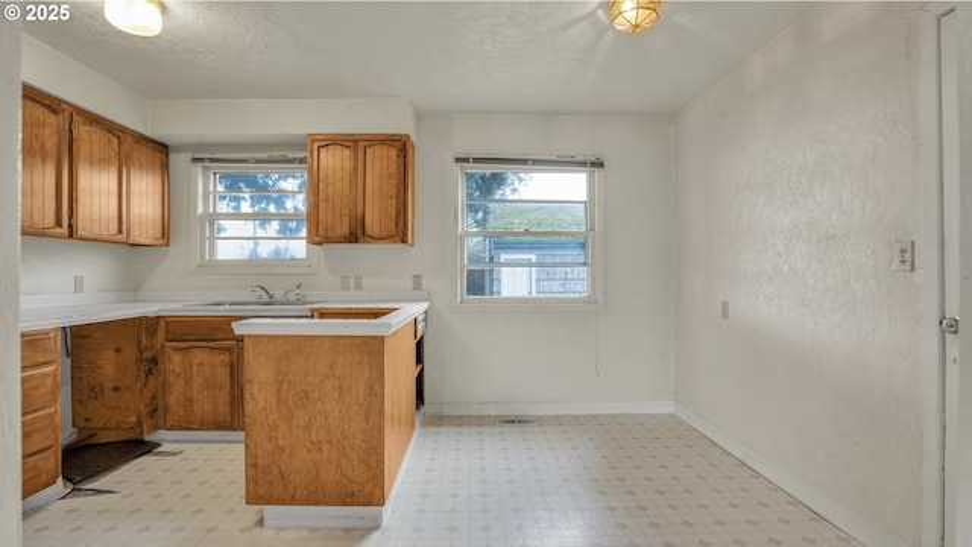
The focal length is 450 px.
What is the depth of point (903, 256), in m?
1.77
